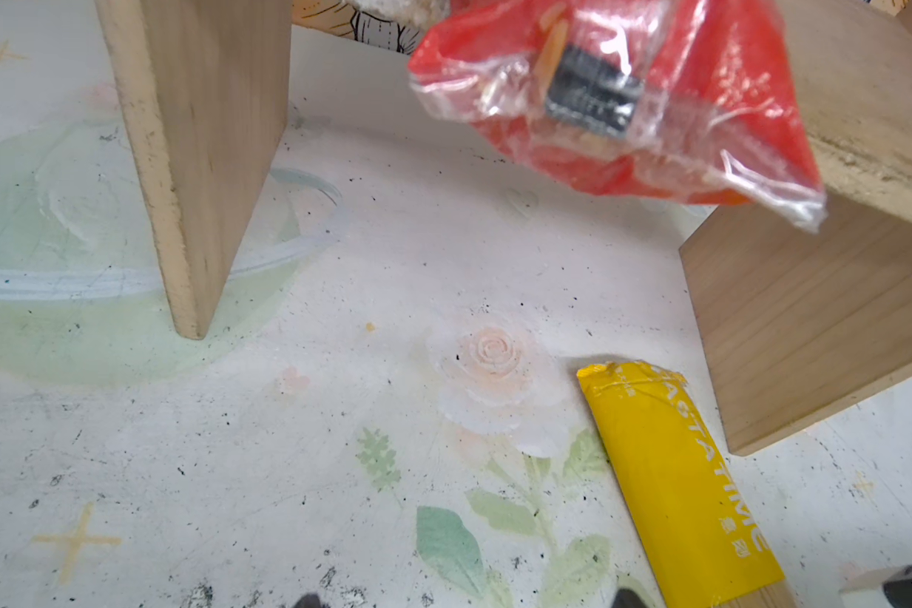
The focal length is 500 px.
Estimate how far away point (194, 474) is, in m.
0.253
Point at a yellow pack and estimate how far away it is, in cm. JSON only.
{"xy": [703, 538], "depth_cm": 30.1}
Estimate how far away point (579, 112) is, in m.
0.092
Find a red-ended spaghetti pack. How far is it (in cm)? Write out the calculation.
Position in the image: (609, 58)
Opposite edges: (446, 19), (789, 74)
Size in pixels = √((789 − 446)² + (74 − 19)²) = 347 px
Actual size ≈ 6.5 cm
Depth = focal length × actual size ÷ size in pixels = 500 × 6.5 ÷ 347 = 9.4 cm
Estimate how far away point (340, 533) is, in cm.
26.0
